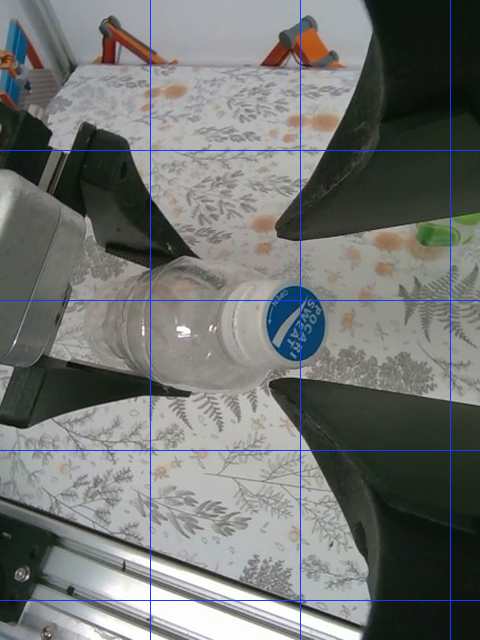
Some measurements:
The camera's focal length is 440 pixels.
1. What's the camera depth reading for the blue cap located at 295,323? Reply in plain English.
14.1 centimetres, roughly.
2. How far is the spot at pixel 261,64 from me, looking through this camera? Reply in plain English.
73.8 centimetres.
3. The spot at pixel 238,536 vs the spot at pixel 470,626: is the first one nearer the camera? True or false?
false
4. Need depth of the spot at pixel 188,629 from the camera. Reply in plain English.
It's 35.0 centimetres away.
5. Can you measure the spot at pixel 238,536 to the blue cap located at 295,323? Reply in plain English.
Best guess: 30.0 centimetres.
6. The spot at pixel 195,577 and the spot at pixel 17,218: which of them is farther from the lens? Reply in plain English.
The spot at pixel 195,577 is the farther one.
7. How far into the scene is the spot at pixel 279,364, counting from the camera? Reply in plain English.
About 14.1 centimetres from the camera.
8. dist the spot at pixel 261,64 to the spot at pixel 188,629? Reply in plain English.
roughly 79.2 centimetres
